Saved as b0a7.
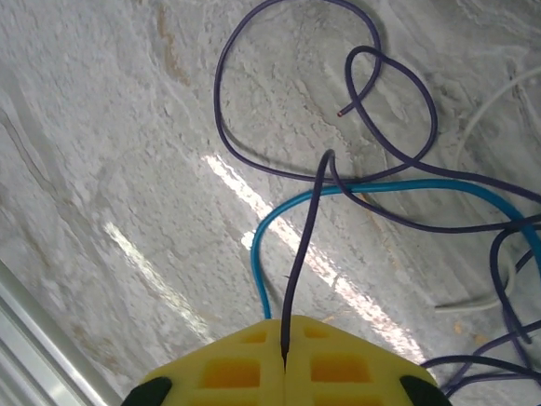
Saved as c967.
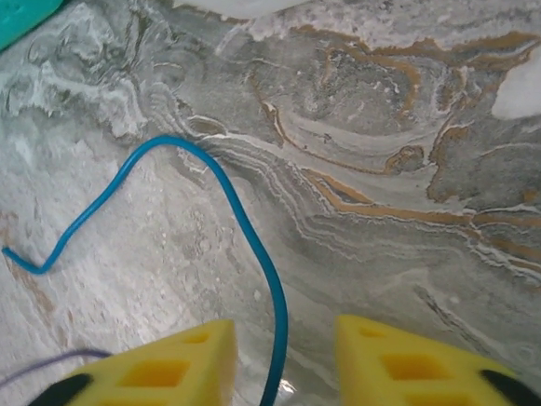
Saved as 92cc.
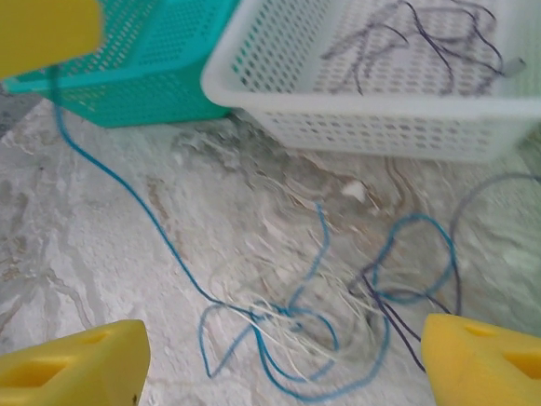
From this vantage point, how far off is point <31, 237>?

414 mm

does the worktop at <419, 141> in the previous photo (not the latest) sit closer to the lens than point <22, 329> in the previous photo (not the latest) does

Yes

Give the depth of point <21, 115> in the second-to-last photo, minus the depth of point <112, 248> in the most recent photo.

-195 mm

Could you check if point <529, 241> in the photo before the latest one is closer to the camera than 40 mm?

No

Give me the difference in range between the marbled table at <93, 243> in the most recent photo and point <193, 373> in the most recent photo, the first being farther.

102 mm

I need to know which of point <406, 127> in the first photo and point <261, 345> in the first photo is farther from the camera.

Point <406, 127> in the first photo

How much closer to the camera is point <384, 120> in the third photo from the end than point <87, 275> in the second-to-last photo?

23 mm

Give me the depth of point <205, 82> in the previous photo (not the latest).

122 mm

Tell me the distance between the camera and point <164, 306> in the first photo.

179 mm

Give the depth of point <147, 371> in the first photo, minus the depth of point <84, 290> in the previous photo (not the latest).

49 mm

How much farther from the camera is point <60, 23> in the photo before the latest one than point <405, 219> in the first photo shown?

38 mm

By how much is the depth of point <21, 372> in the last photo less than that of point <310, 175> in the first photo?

64 mm

